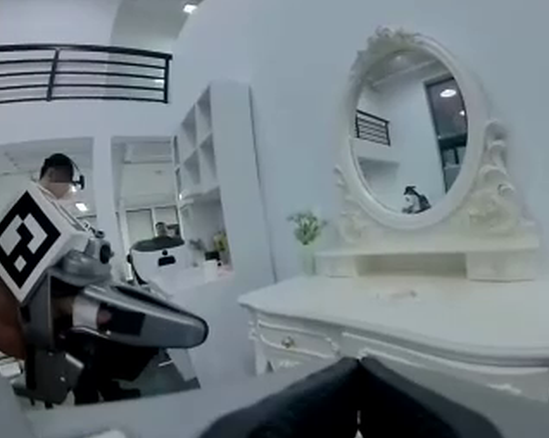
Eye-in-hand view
- Along the optical axis, what's the offset from the point at x=299, y=43 to the point at x=233, y=23?
A: 66 cm
B: 36 cm
C: 19 cm
D: 10 cm
- A
- Along the optical axis, what's the offset from the point at x=501, y=59 to the point at x=149, y=100?
A: 176 cm
B: 307 cm
- B
- Along the optical axis, what's the offset from the point at x=523, y=390 to the point at x=297, y=307?
A: 83 cm
B: 48 cm
C: 28 cm
- B
- So how far away from us is the point at x=195, y=28 in this picture?
A: 156 cm
B: 277 cm
- B
- Any idea how far the point at x=233, y=23 is from the point at x=297, y=307?
A: 1075 cm
B: 226 cm
C: 493 cm
- B
